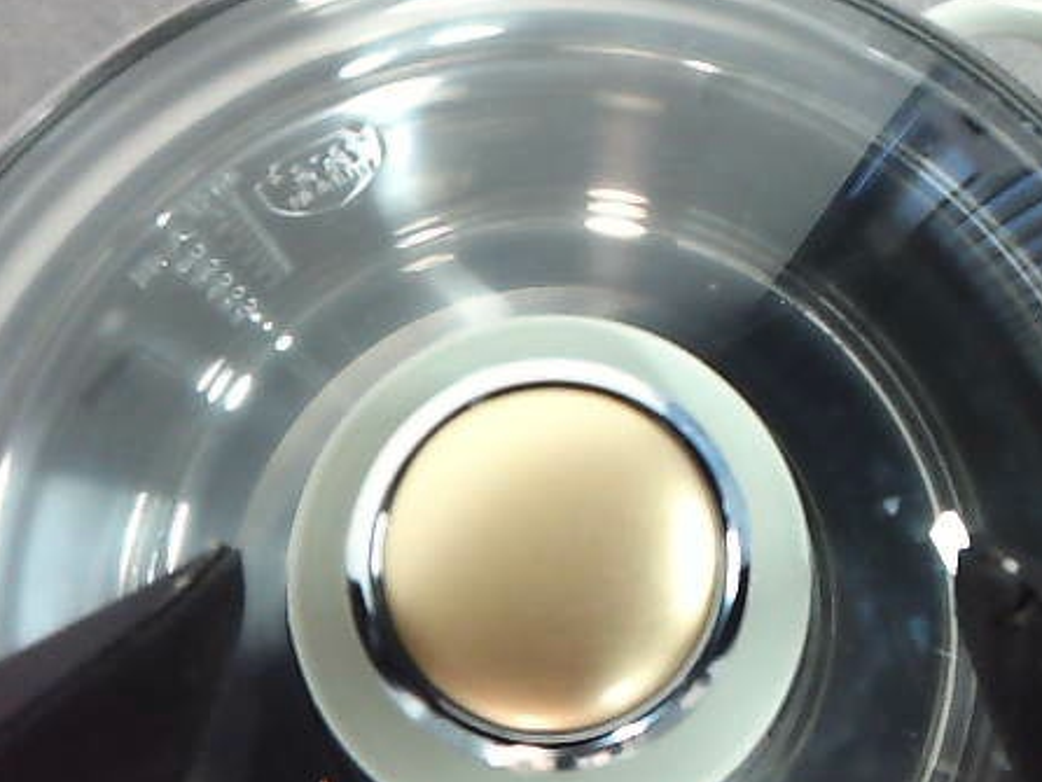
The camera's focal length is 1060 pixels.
depth reading for the knob	124 mm.
the knob width across	40 mm.
